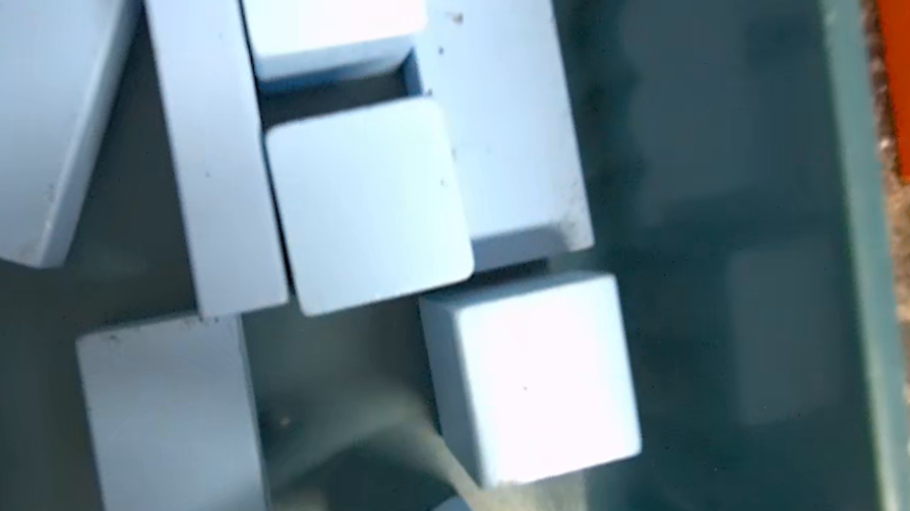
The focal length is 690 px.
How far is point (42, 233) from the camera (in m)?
0.120
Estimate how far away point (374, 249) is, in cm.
11.2
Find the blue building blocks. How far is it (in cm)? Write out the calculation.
Position in the image: (367, 208)
Opposite edges: (281, 223), (460, 185)
Size in the image = √((460 - 281)² + (223 - 185)²) = 183 px
Actual size ≈ 3.0 cm
Depth = focal length · actual size / size in the image = 690 · 3.0 / 183 = 11.3 cm
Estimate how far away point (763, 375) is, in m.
0.104
